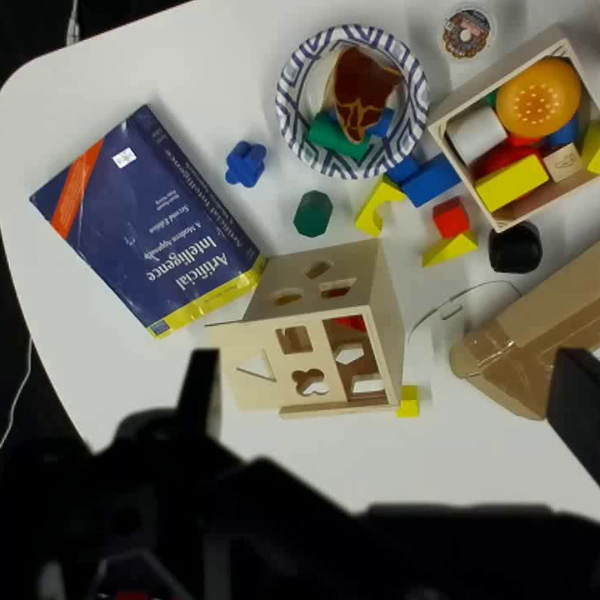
Calculate the distance from the patterned bowl near [292, 109] to the blue book near [147, 229].

Roughly 222 millimeters

Calculate the distance from the wooden box near [324, 351] to the white worktop near [105, 351].

Roughly 399 millimeters

Check whether the width of the blue book near [147, 229] is under 530 millimeters. Answer yes or no.

Yes

Would you say the white worktop near [105, 351] or the wooden box near [324, 351] is farther from the camera?

The white worktop

From where this photo was taken, how far away is the blue book near [147, 229]?

Roughly 722 millimeters

